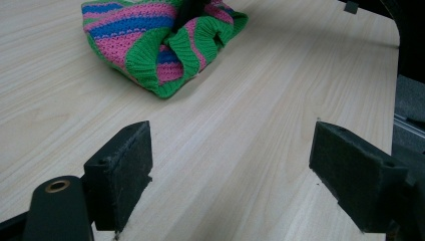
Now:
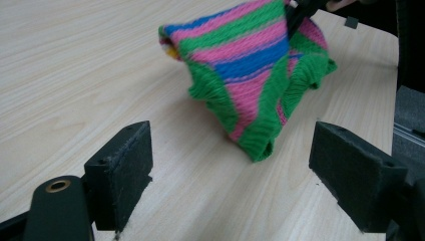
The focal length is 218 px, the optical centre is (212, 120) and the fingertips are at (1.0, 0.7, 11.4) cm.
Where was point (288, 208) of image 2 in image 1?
[285, 202]
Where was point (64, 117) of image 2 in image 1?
[46, 109]
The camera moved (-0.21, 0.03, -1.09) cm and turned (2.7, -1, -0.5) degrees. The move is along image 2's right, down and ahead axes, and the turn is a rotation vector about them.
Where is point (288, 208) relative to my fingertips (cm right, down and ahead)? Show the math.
Match in image 1: (285, 202)
Lens distortion: small
With the camera's turn undone = (285, 202) rotated by (-2.7, 1, 0.5) degrees = (290, 215)
Disparity in y = 215 − 208 = 7 px, too small to triangulate
Depth by eye ≈ 15.6 cm
Right of the camera = (x − centre x) × depth ÷ focal length = (288 − 212) × 15.6 ÷ 218 = 5.4 cm
Down from the camera = (y − centre y) × depth ÷ focal length = (208 − 120) × 15.6 ÷ 218 = 6.3 cm
From the fingertips = (right, down, depth) − fingertips = (5.4, 6.3, 15.6) − (1.0, 0.7, 11.4) = (4.4, 5.6, 4.2) cm
Between the fingers? no
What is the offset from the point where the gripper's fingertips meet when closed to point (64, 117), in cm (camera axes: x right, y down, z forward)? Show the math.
Match in image 1: (46, 109)
Lens distortion: small
With the camera's turn undone = (46, 109) rotated by (-2.7, 1, 0.5) degrees = (52, 118)
Disparity in x = 52 − 64 = -12 px
Pixels from centre = 52 − 212 = -160 px
Depth = (focal length × move right − pixels from centre × move ahead) ÷ disparity = (218 × (-0.21) − (-160) × (-1.09)) ÷ (-12) = (-45.78 − 174.4) ÷ (-12) = -220.18 ÷ (-12) = 18.3 cm
Right of the camera = (x − centre x) × depth ÷ focal length = (64 − 212) × 18.3 ÷ 218 = -12.4 cm
Down from the camera = (y − centre y) × depth ÷ focal length = (117 − 120) × 18.3 ÷ 218 = -0.3 cm
From the fingertips = (right, down, depth) − fingertips = (-12.4, -0.3, 18.3) − (1.0, 0.7, 11.4) = (-13.4, -1.0, 6.9) cm
Between the fingers? no
